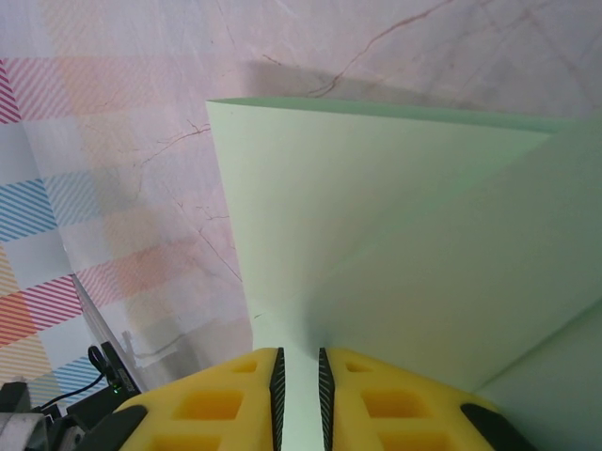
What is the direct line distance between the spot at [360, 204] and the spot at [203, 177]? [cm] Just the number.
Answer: 6.8
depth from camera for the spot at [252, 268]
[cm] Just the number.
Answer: 11.2
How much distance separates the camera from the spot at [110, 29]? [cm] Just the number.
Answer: 14.7
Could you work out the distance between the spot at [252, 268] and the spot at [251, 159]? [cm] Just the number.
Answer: 3.7
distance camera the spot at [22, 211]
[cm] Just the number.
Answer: 57.2
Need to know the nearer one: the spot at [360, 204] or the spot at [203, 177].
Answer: spot at [360, 204]
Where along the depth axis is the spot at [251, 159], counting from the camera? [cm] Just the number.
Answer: 8.9
